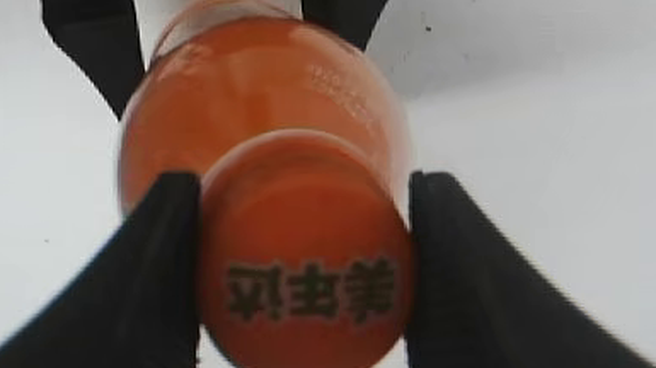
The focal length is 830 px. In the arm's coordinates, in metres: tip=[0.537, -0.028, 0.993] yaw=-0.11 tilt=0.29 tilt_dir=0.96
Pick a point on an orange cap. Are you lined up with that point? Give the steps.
Orange cap: pixel (304, 281)
Going straight down, the gripper lands at: (308, 236)
Error right in the picture ≈ -0.002 m
Error up in the picture ≈ -0.003 m
Picture right, in the arm's axes = (cos(yaw), sin(yaw)) = (cos(-0.11), sin(-0.11)) = (0.994, -0.110)
Picture up, in the arm's axes = (-sin(yaw), cos(yaw)) = (0.110, 0.994)
Move = error right * picture right + error up * picture up = -0.002 * (0.994, -0.110) + (-0.003) * (0.110, 0.994) = (-0.002, -0.003) m
New position = tip + move = (0.537, -0.028) + (-0.002, -0.003) = (0.535, -0.031) m
Length of the move = sqrt((-0.002)^2 + (-0.003)^2) = 0.004 m
Lined up (within 0.02 m)? 0.004 < 0.02, so yes
